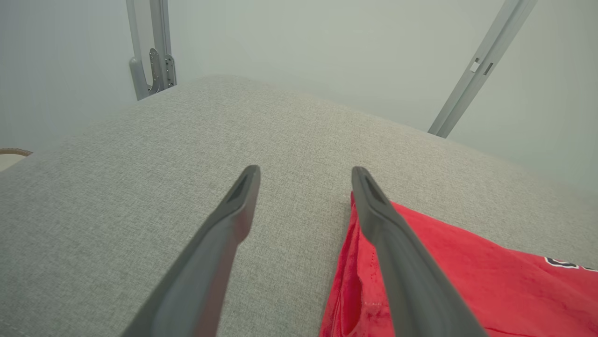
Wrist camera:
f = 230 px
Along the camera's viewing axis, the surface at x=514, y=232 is twenty-six centimetres out.
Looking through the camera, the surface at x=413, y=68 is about sixty-seven centimetres away.
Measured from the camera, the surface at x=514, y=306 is eighteen centimetres away.
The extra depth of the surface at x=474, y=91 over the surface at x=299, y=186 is forty-two centimetres.
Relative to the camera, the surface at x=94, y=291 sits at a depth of fifteen centimetres.
